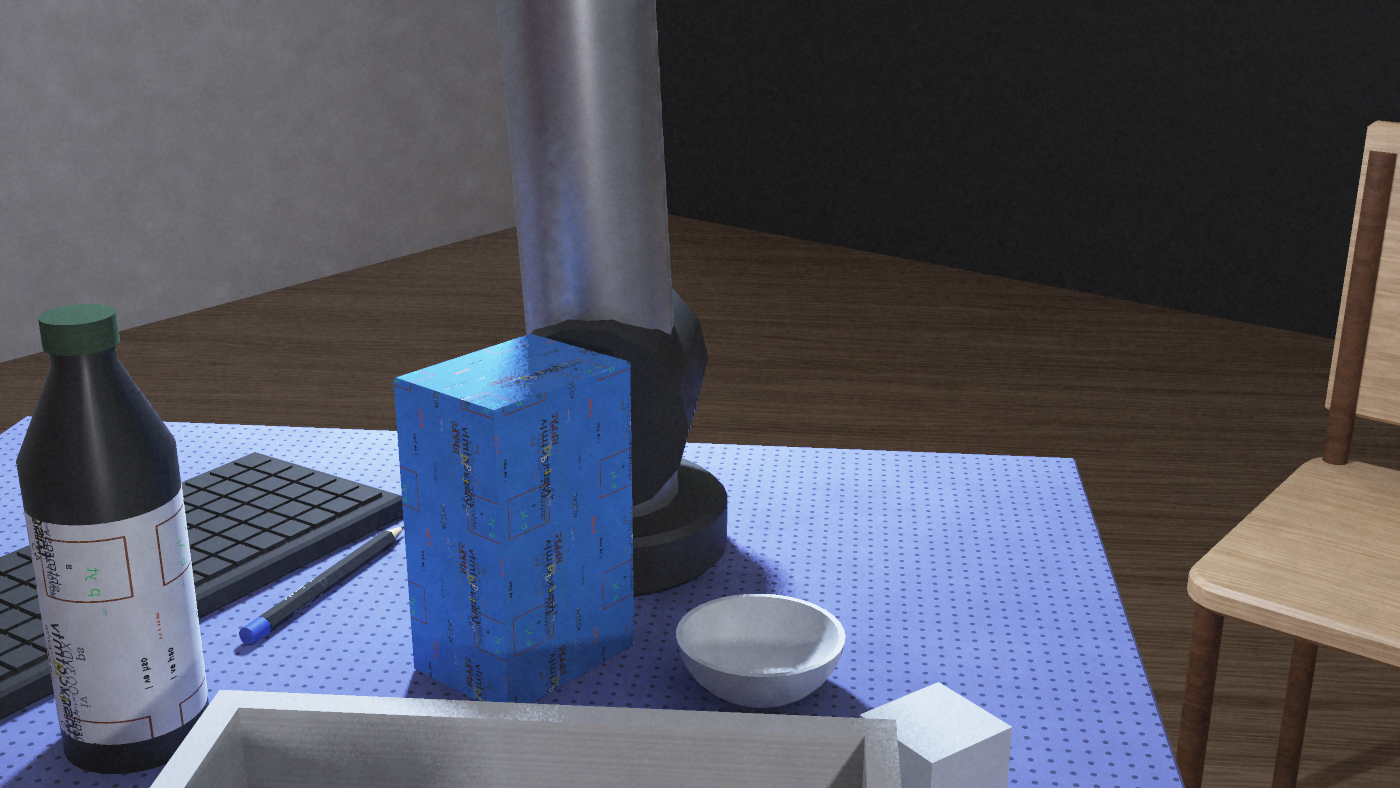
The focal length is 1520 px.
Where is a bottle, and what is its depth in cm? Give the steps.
Location: (109, 553)
Endpoints: (72, 305), (147, 769)
Size in the image = √((147 - 72)² + (769 - 305)²) = 470 px
Physical size ≈ 20.5 cm
Depth = focal length · physical size / size in the image = 1520 · 20.5 / 470 = 66.3 cm
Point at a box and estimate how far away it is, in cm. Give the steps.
Location: (517, 516)
Endpoints: (404, 527), (631, 511)
Size in the image = √((631 - 404)² + (527 - 511)²) = 228 px
Physical size ≈ 10.9 cm
Depth = focal length · physical size / size in the image = 1520 · 10.9 / 228 = 72.7 cm
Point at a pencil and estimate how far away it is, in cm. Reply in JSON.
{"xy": [317, 587], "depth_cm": 81.2}
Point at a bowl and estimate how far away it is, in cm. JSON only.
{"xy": [760, 648], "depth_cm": 75.4}
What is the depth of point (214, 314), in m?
3.849
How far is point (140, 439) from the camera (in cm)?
63.0
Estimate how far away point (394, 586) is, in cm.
83.0
